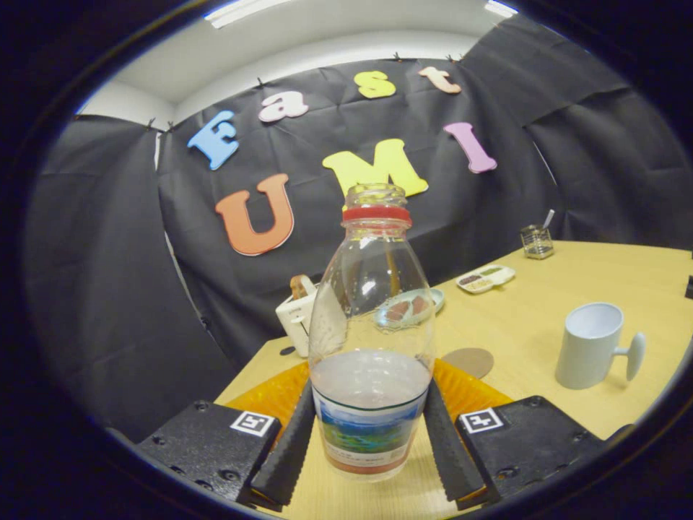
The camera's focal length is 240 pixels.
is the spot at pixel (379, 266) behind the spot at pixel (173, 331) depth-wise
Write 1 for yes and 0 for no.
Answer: 0
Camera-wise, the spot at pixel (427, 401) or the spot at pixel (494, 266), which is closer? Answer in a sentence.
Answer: When the spot at pixel (427, 401) and the spot at pixel (494, 266) are compared by distance to the camera, the closer is the spot at pixel (427, 401).
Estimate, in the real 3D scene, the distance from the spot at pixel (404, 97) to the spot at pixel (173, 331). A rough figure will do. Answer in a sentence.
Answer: The real-world distance between the spot at pixel (404, 97) and the spot at pixel (173, 331) is approximately 1517 mm.
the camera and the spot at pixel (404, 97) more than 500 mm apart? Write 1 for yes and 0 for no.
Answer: 1
